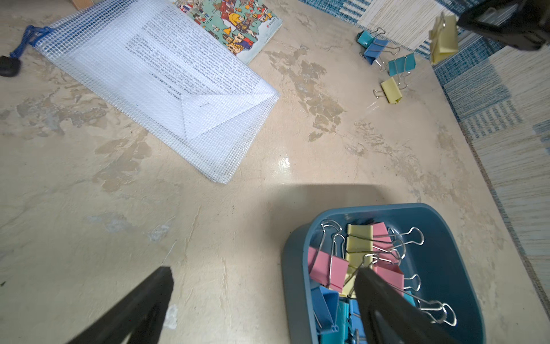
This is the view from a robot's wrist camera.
So is the dark teal storage box at pixel (434, 259) left of the fingers, or right of them?
a) left
b) right
b
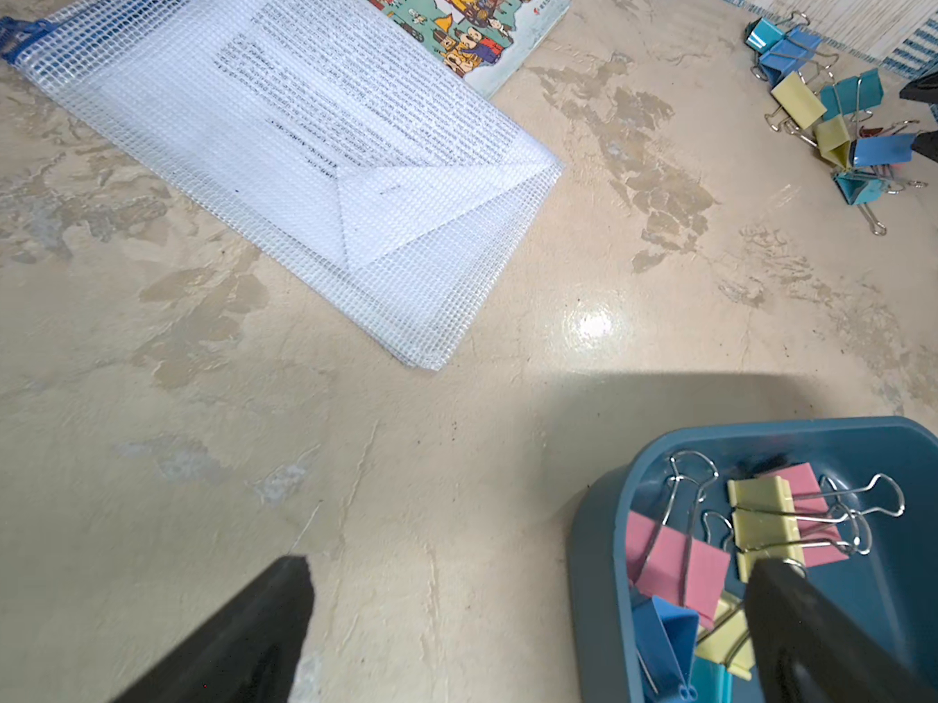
So is the blue clip at pixel (664, 623) left of the fingers, or right of them?
a) left
b) right
b
